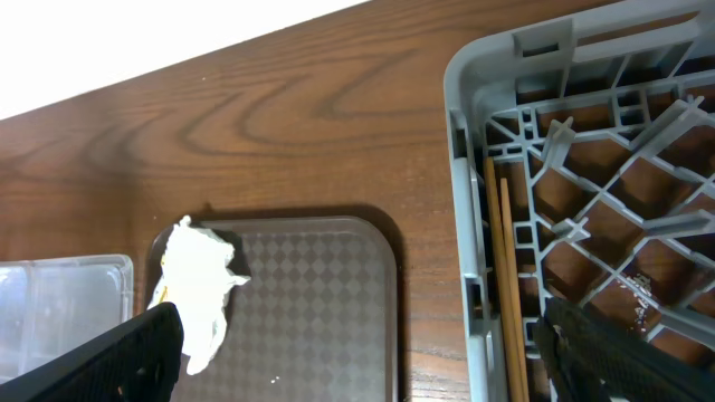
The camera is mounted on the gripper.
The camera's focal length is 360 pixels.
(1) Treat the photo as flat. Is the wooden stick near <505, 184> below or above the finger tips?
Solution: above
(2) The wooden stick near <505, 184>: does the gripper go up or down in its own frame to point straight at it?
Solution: down
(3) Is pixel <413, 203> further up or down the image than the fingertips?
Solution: up
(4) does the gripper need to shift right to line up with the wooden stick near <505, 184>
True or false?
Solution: true
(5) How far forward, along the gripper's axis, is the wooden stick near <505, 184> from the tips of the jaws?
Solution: 0.178 meters
